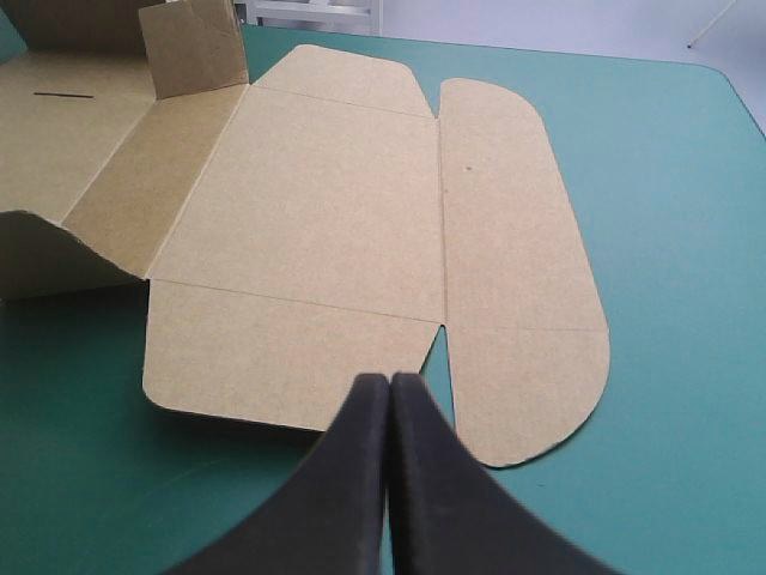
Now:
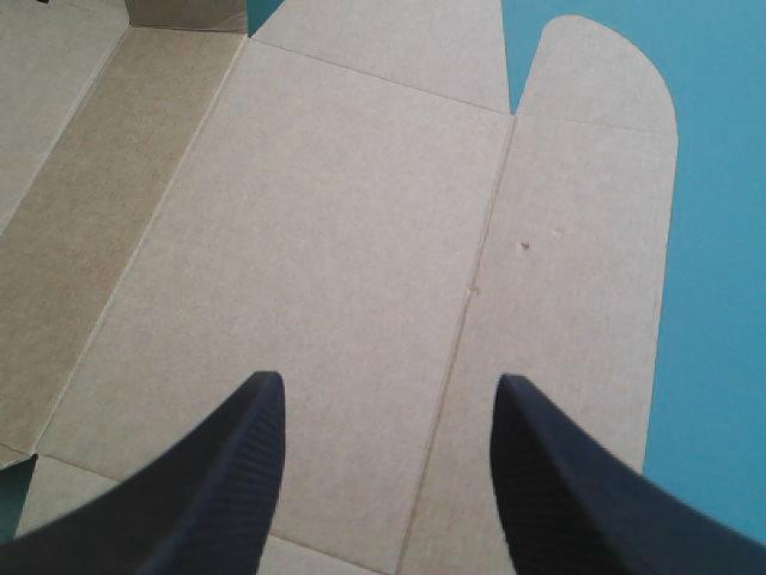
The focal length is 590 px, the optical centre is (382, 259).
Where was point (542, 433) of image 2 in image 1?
on the gripper
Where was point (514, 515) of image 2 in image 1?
on the gripper
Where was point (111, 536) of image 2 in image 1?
on the gripper
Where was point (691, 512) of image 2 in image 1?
on the gripper
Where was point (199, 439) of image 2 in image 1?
on the gripper
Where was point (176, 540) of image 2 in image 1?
on the gripper
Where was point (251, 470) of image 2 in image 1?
on the gripper
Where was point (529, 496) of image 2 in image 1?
on the gripper
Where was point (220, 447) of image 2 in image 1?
on the gripper
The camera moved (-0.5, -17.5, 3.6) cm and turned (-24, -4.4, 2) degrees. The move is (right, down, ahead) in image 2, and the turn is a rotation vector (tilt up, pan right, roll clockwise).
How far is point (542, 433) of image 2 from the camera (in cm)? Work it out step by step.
In image 1: it moves with the camera, so can't triangulate
Depth by eye ≈ 9.3 cm
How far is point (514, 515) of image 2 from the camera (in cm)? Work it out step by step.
In image 1: it moves with the camera, so can't triangulate
Depth by eye ≈ 10.5 cm
